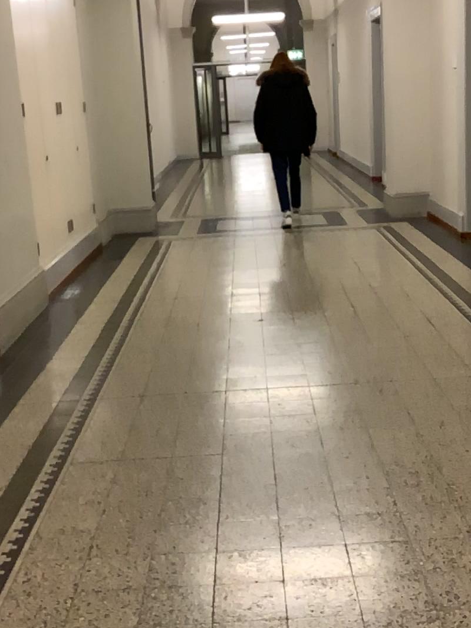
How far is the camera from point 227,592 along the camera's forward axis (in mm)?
2708

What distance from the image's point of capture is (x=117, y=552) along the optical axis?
2990 millimetres

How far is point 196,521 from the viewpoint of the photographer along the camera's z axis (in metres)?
3.17

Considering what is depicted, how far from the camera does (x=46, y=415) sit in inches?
165

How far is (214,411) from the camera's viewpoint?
420 centimetres

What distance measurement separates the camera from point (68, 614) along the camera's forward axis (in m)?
2.65

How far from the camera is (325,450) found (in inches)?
144
